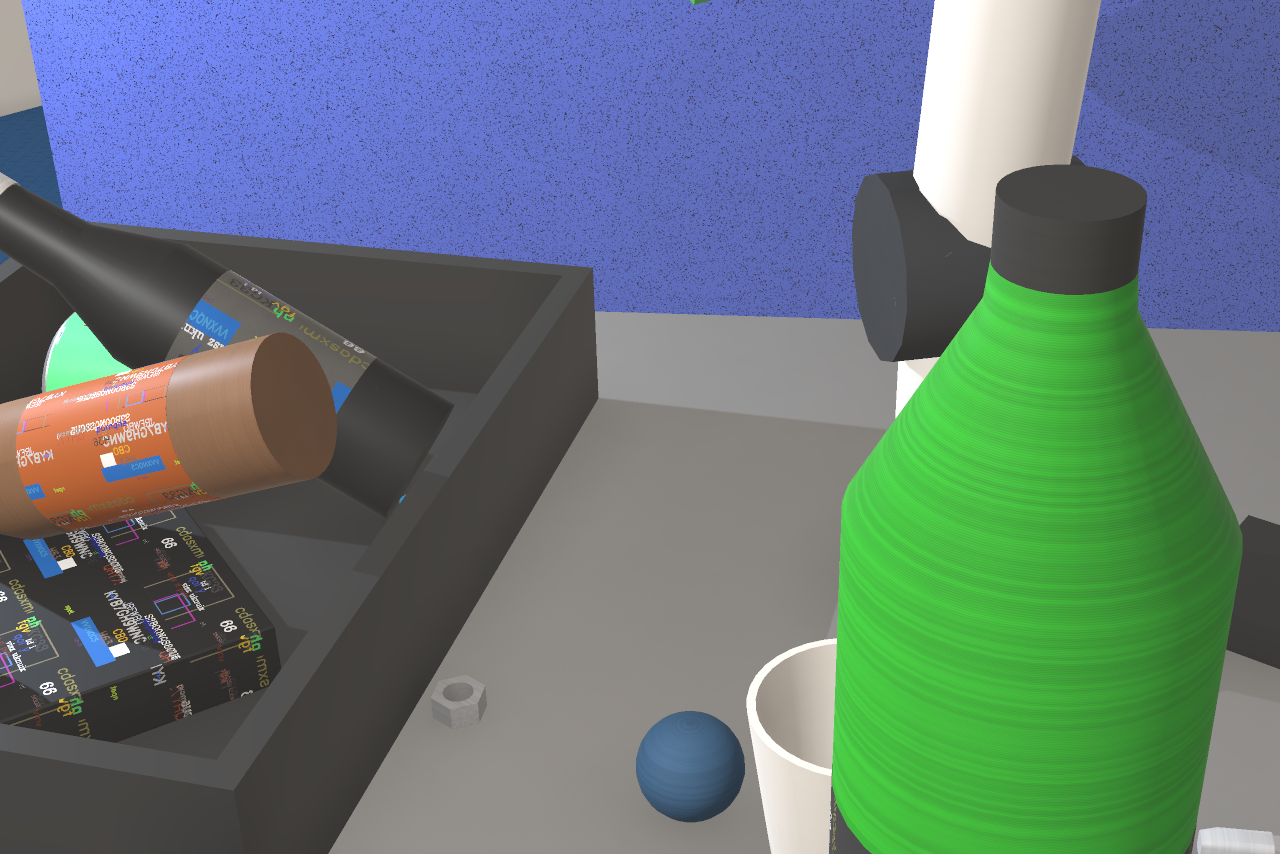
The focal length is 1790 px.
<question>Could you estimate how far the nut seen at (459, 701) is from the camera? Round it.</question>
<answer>about 70 centimetres</answer>
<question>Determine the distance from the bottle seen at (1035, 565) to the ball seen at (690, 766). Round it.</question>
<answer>about 29 centimetres</answer>
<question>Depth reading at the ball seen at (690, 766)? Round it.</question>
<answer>about 63 centimetres</answer>
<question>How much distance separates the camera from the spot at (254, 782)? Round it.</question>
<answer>about 58 centimetres</answer>
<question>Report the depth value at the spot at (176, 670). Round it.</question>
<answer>about 70 centimetres</answer>
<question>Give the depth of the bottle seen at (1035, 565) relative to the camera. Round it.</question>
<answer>about 36 centimetres</answer>
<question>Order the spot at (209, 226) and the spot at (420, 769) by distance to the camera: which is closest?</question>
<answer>the spot at (420, 769)</answer>
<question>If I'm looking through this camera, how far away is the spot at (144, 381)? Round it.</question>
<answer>about 72 centimetres</answer>
